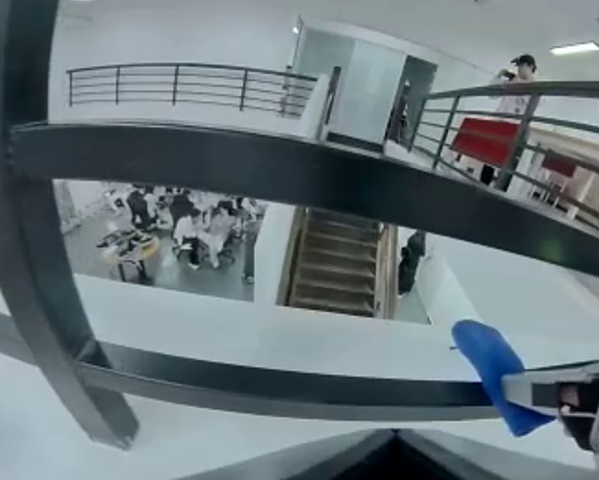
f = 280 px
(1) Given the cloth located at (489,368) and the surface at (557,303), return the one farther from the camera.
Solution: The surface at (557,303).
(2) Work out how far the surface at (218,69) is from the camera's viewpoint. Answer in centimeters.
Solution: 576.8 centimeters.
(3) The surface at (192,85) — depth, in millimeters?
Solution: 5893 millimeters.
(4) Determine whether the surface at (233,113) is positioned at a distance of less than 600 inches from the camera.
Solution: Yes.
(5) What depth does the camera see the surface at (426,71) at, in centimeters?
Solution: 646.5 centimeters.
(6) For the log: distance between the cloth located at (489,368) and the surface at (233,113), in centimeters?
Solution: 660.2 centimeters.
